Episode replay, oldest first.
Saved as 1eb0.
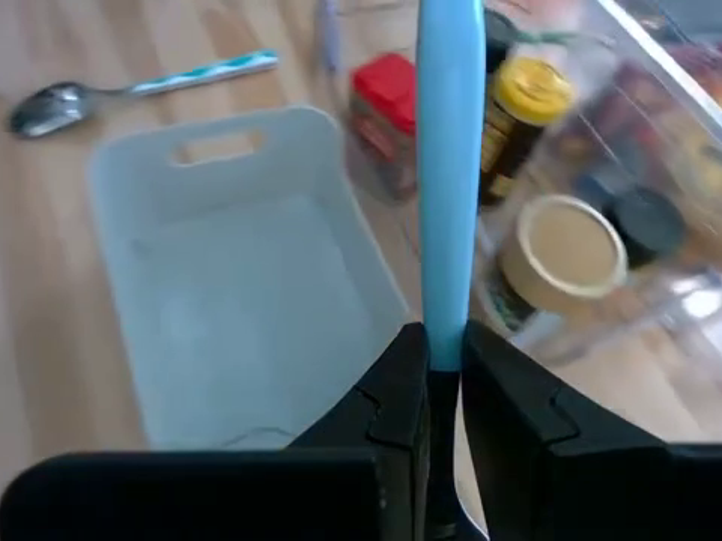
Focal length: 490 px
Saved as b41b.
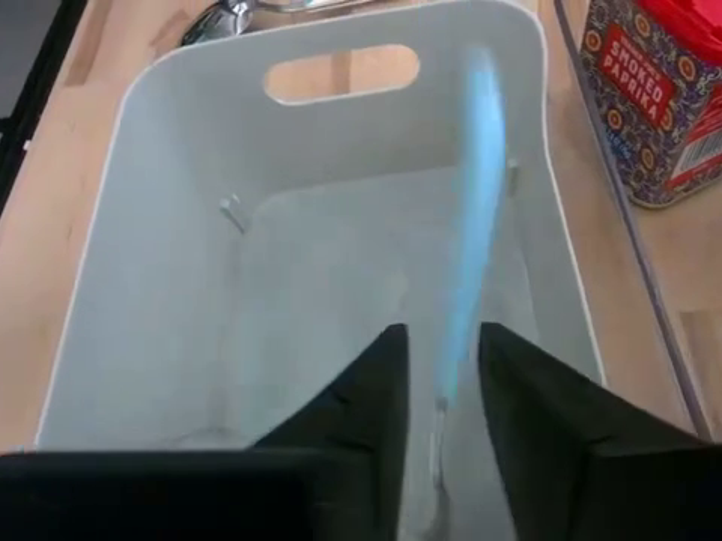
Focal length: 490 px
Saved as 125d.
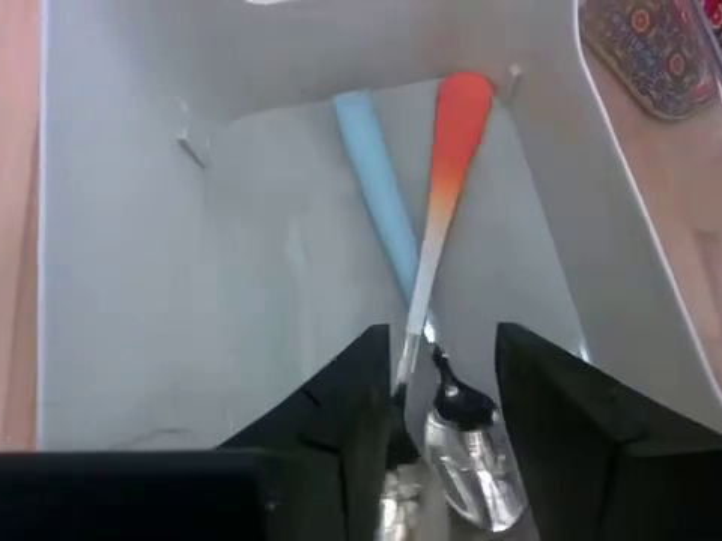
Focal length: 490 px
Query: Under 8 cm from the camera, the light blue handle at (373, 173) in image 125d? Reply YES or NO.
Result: NO.
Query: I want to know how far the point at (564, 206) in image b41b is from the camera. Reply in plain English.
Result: From where the picture was taken, the point at (564, 206) in image b41b is about 20.5 cm away.
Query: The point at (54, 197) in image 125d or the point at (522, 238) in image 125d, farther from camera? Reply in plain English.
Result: Of the point at (54, 197) in image 125d and the point at (522, 238) in image 125d, the camera is farther from the point at (522, 238) in image 125d.
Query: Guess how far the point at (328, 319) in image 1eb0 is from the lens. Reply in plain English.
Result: The point at (328, 319) in image 1eb0 sits 33.0 cm from the camera.
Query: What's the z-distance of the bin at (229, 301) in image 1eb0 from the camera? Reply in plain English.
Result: Seen from the camera, the bin at (229, 301) in image 1eb0 lies at a depth of 32.7 cm.
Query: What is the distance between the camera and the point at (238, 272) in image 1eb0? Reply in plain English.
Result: In camera coordinates, the point at (238, 272) in image 1eb0 has a depth of 33.7 cm.
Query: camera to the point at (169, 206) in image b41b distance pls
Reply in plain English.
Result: The z-distance from the camera to the point at (169, 206) in image b41b is 18.9 cm.
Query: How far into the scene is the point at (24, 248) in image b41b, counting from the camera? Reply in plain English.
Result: The depth at the point at (24, 248) in image b41b is 26.3 cm.
